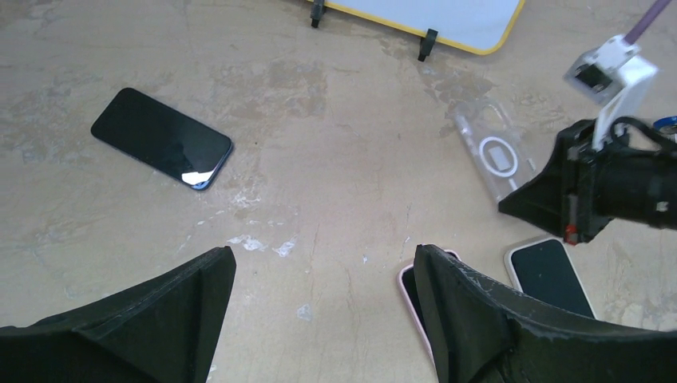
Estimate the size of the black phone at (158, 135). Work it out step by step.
Real size: about 15.0 cm
Opposite edges: (105, 108), (220, 168)
Size in pixels = sqrt((220 - 105)^2 + (168 - 108)^2) = 130 px
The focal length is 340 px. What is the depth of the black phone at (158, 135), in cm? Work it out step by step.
Depth = focal length * real size / size in pixels = 340 * 15.0 / 130 = 39.2 cm
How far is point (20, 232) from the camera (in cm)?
34.8
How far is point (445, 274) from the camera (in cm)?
11.7
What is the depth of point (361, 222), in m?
0.388
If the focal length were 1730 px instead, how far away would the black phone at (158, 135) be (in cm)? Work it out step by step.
Depth = focal length * real size / size in pixels = 1730 * 15.0 / 130 = 199.6 cm
